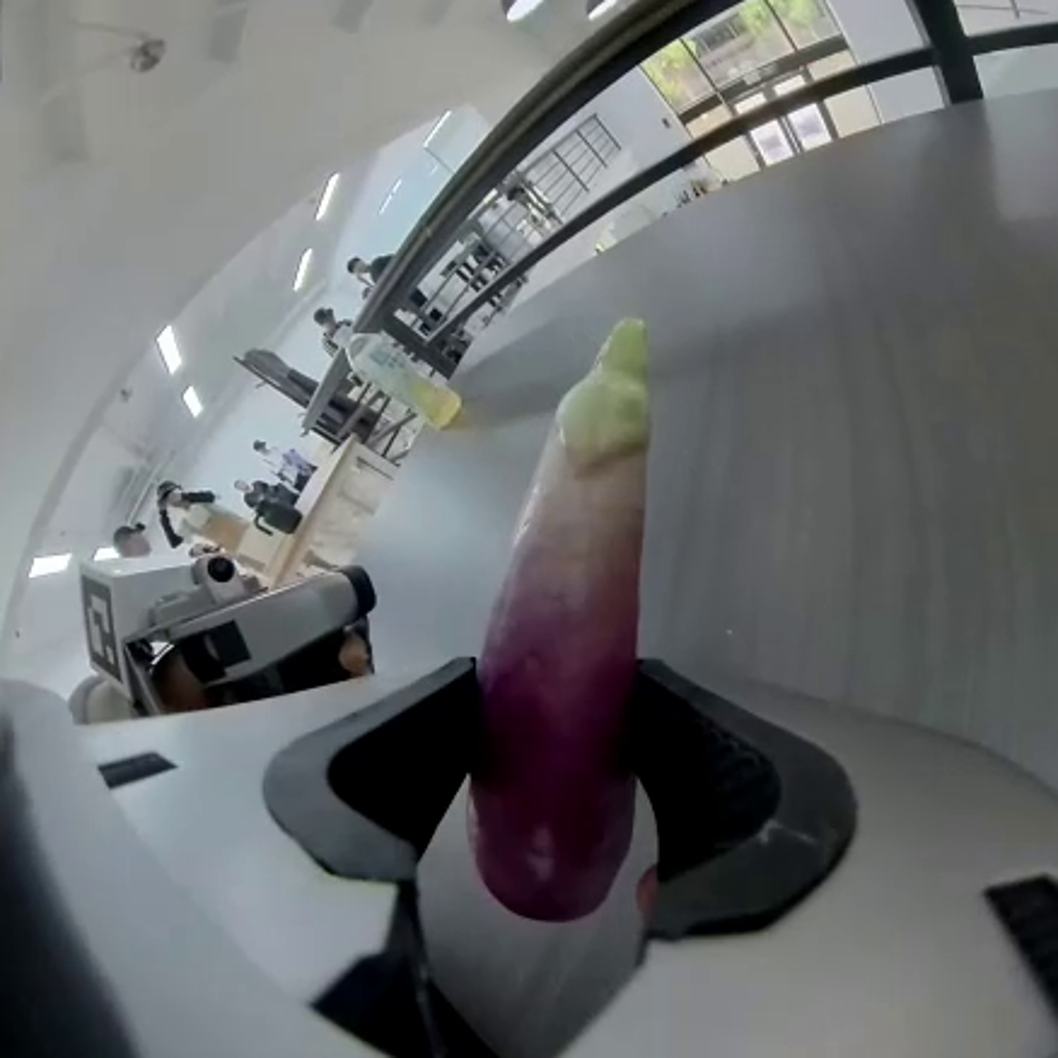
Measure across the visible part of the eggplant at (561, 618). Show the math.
True size ≈ 3.5 cm
Edge pixels: (493, 616), (636, 621)
Size in the image = √((636 - 493)² + (621 - 616)²) = 143 px
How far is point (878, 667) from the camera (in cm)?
9.5
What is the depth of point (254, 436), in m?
5.11
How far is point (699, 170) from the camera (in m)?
5.21
